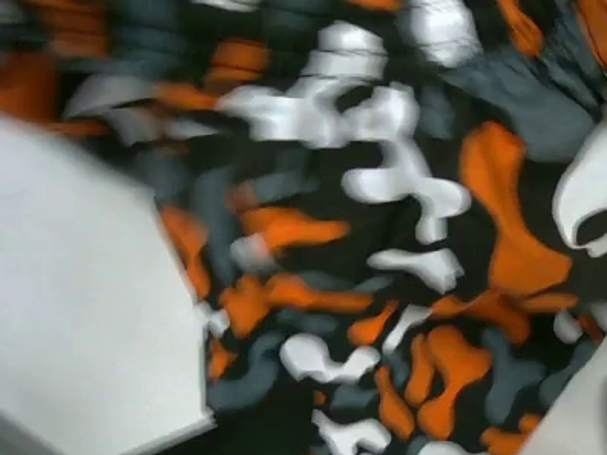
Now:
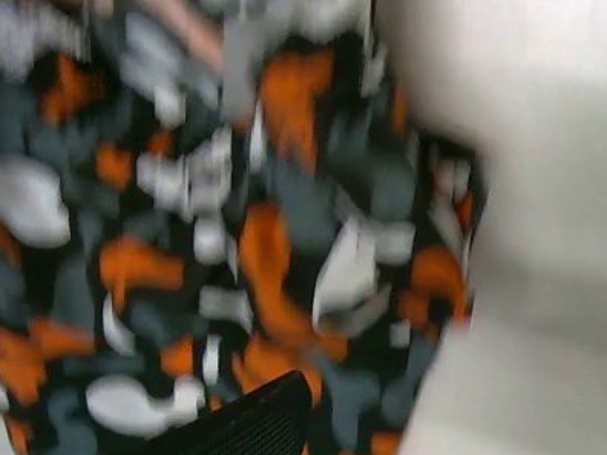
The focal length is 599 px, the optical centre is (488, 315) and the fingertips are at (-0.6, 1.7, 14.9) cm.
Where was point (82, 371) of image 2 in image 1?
[290, 322]
